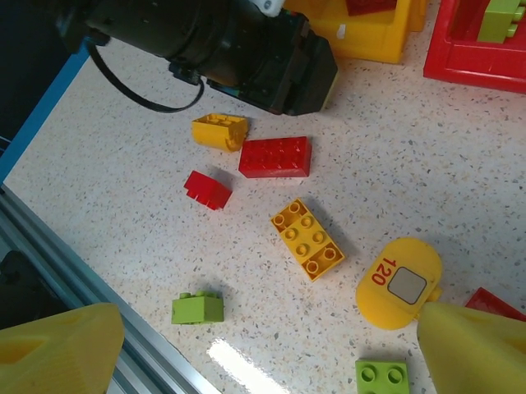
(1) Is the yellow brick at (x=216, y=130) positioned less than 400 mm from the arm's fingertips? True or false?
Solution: True.
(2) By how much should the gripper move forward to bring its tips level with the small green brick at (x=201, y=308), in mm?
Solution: 122 mm.
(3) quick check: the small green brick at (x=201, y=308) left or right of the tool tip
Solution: Left.
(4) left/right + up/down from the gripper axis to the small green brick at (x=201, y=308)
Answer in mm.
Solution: Left 51 mm and down 117 mm.
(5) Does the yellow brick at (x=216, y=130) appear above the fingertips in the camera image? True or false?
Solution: True.
